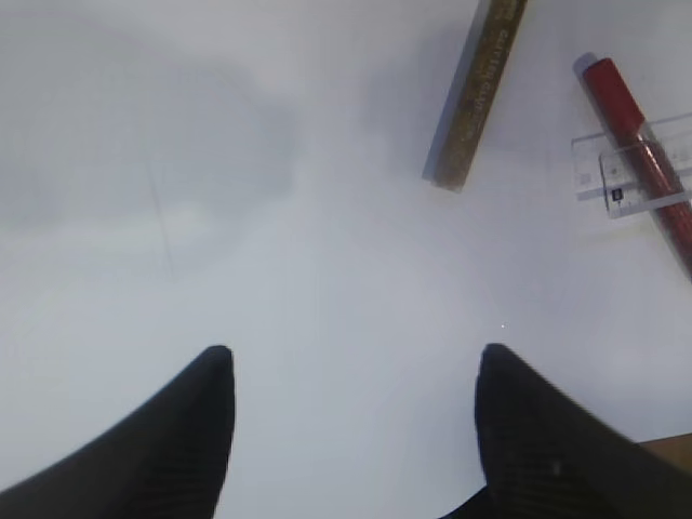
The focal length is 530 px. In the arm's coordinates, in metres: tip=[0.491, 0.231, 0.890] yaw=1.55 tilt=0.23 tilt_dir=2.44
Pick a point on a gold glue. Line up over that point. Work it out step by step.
Gold glue: at (475, 98)
Going straight down, the gripper lands at: (313, 259)
Gap right in the picture ≈ 0.068 m
Gap up in the picture ≈ 0.071 m
Picture right, in the arm's axes = (cos(yaw), sin(yaw)) = (cos(1.55), sin(1.55)) = (0.021, 1.000)
Picture up, in the arm's axes = (-sin(yaw), cos(yaw)) = (-1.000, 0.021)
Move = gap right * picture right + gap up * picture up = 0.068 * (0.021, 1.000) + 0.071 * (-1.000, 0.021) = (-0.070, 0.069) m
New position = tip + move = (0.491, 0.231) + (-0.070, 0.069) = (0.421, 0.300) m
Distance to move = sqrt((-0.070)^2 + 0.069^2) = 0.098 m
Lined up already (within 0.02 m)? 0.098 >= 0.02, so no
